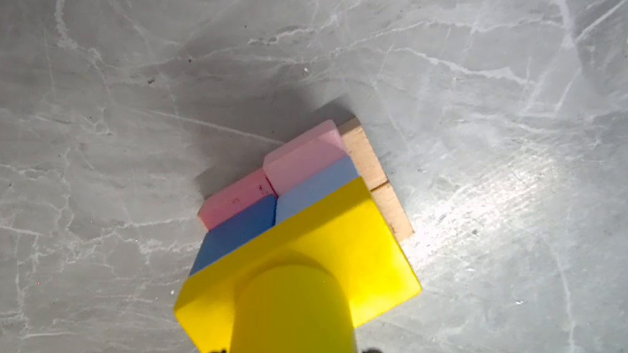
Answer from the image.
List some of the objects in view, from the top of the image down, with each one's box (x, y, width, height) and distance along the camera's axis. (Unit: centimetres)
wooden block: [338, 118, 50, 73]; 16.1 cm
pink block: [263, 120, 85, 76]; 14.8 cm
blue block: [275, 157, 84, 67]; 13.4 cm
pink block: [198, 169, 77, 61]; 15.2 cm
wooden block: [371, 183, 43, 60]; 16.7 cm
blue block: [190, 195, 87, 81]; 13.8 cm

